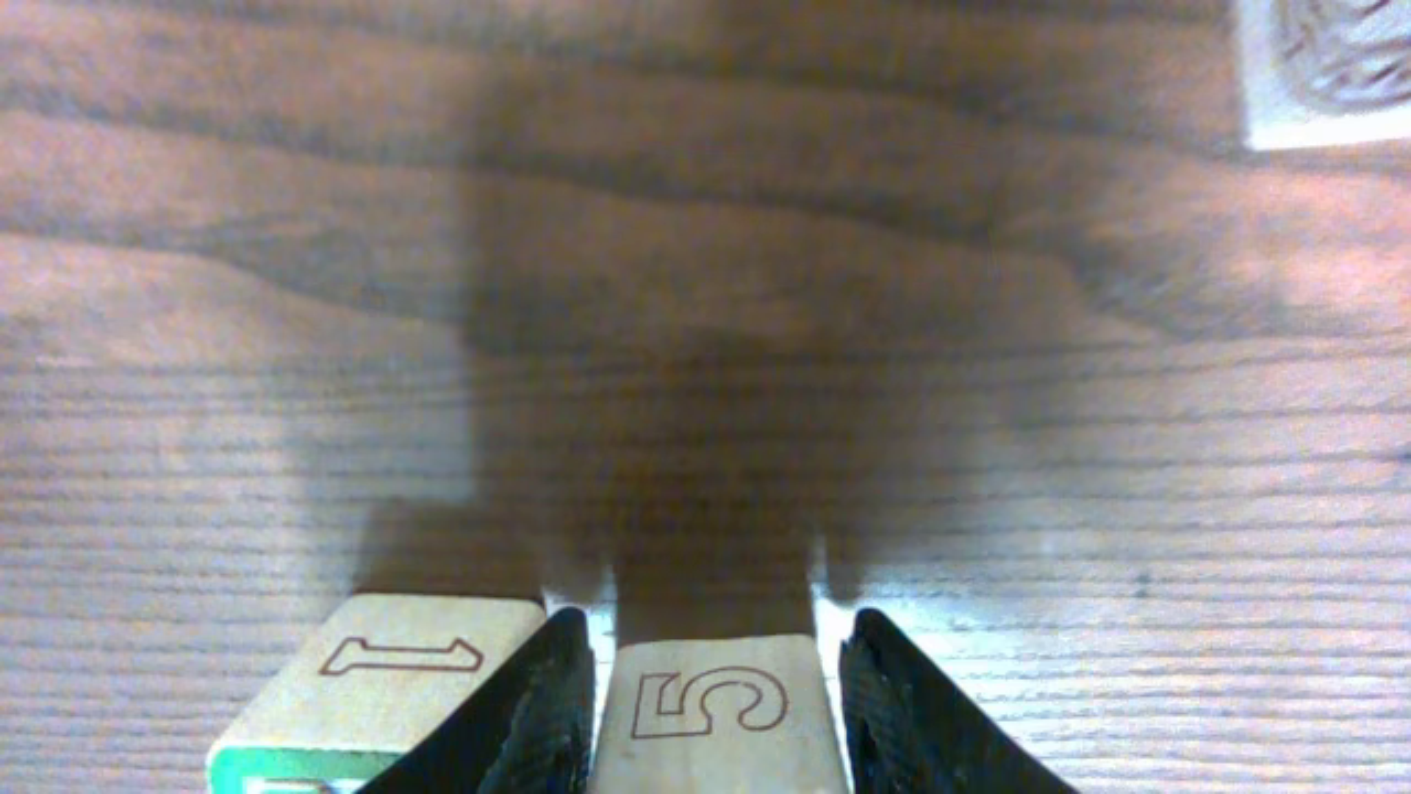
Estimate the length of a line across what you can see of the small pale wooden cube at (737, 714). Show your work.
True size ≈ 2.7 cm
Opposite edges: (607, 714), (830, 714)
Apparent size = 830 − 607 = 223 px
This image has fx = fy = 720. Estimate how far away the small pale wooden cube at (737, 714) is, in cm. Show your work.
Distance = focal length × true size ÷ apparent size = 720 × 2.7 ÷ 223 = 8.7 cm
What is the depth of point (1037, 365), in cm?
9.4
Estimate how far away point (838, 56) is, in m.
0.09
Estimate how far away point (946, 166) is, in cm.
8.8
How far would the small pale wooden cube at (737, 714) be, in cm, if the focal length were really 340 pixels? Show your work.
Distance = focal length × true size ÷ apparent size = 340 × 2.7 ÷ 223 = 4.1 cm
